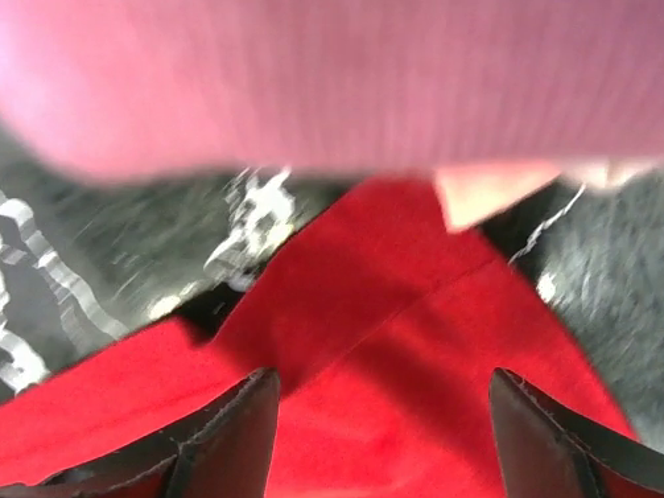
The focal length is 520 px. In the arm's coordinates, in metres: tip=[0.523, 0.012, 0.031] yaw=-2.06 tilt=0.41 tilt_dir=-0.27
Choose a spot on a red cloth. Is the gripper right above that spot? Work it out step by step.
Red cloth: pixel (387, 316)
Going straight down, the gripper lands at: (388, 348)
Error right in the picture ≈ 0.000 m
Error up in the picture ≈ 0.011 m
Picture right, in the arm's axes = (cos(yaw), sin(yaw)) = (cos(-2.06), sin(-2.06)) = (-0.470, -0.883)
Picture up, in the arm's axes = (-sin(yaw), cos(yaw)) = (0.883, -0.470)
Move = error right × picture right + error up × picture up = 0.000 × (-0.470, -0.883) + 0.011 × (0.883, -0.470) = (0.010, -0.005) m
New position = tip + move = (0.523, 0.012) + (0.010, -0.005) = (0.533, 0.007) m
Distance to move = √(0.010² + (-0.005)²) = 0.011 m
Lined up (within 0.02 m)? 0.011 < 0.02, so yes
